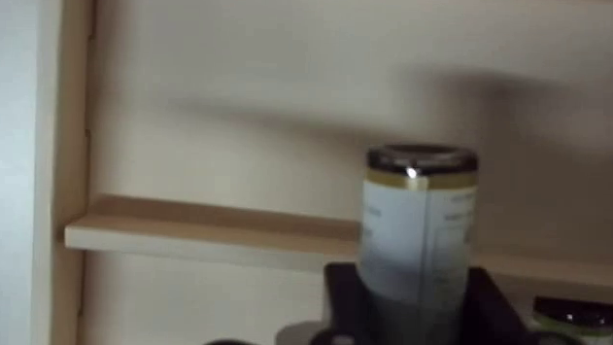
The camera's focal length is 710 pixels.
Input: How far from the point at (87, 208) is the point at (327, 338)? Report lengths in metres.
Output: 0.122m
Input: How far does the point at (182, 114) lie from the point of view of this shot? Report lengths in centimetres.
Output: 21.9cm
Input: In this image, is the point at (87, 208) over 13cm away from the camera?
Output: Yes
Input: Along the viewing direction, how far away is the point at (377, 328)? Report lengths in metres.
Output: 0.151m
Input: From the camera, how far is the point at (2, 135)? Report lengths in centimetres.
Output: 22.0cm
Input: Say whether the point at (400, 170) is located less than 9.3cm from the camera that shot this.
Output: No
